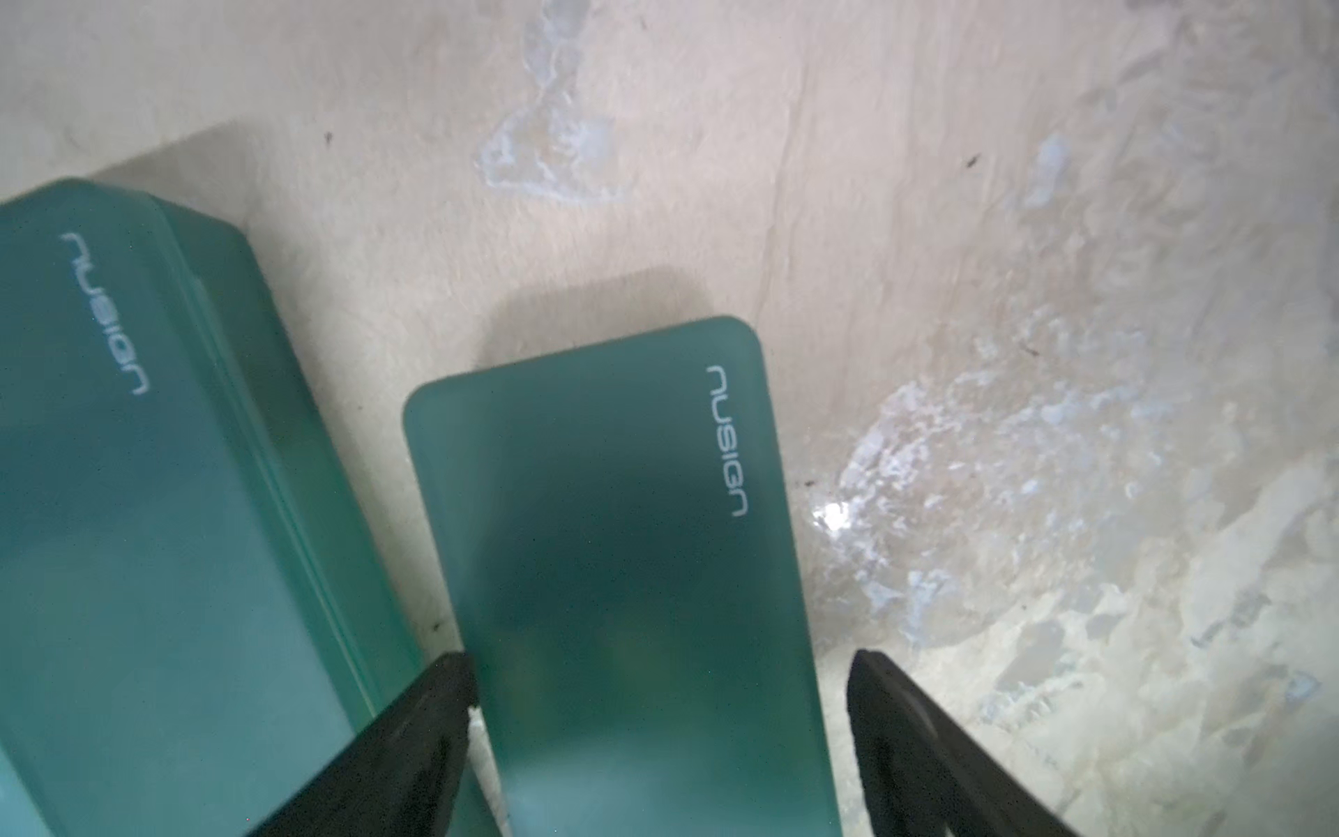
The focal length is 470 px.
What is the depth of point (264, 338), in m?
0.103
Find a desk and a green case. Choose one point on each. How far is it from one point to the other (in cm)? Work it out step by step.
Desk: pixel (1015, 217), depth ≈ 11.0 cm
Green case: pixel (602, 471), depth ≈ 9.1 cm
Difference across the image ≈ 10.9 cm
Depth difference = 11.0 - 9.1 = 1.9 cm
Distance = √(difference across the image² + depth difference²) = √(10.9² + 1.9²) = 11.1 cm
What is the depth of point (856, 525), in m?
0.119
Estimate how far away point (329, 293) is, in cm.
10.8
